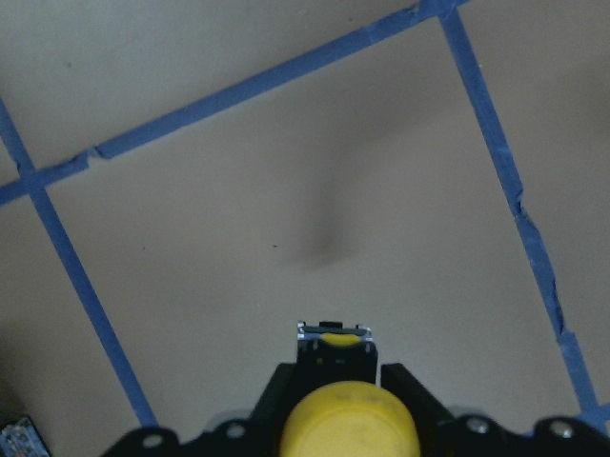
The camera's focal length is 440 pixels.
What's the distance to the yellow cap at 348,428 from the camera position? Give it in cm.
Answer:
approx. 11.3cm
distance the yellow cap at 348,428 and the surface at 8,431
Give it in cm.
Answer:
approx. 23.5cm
Camera distance of the surface at 529,57? Give it in cm.
Answer:
approx. 22.2cm
What depth would a depth sensor at the camera report for the surface at 219,330? Give it in cm.
Answer:
approx. 25.1cm
how far away is the surface at 8,431 from the camera in this shot
Give it in cm.
Answer:
approx. 25.0cm
What is the Euclidean distance between the surface at 529,57 and the surface at 219,330? Give it in cm.
Answer:
approx. 21.8cm
Estimate depth: the surface at 437,161. Give it in cm.
Answer:
approx. 23.1cm
How far from the camera would you say the surface at 430,345 is? Give it in cm.
Answer:
approx. 24.4cm
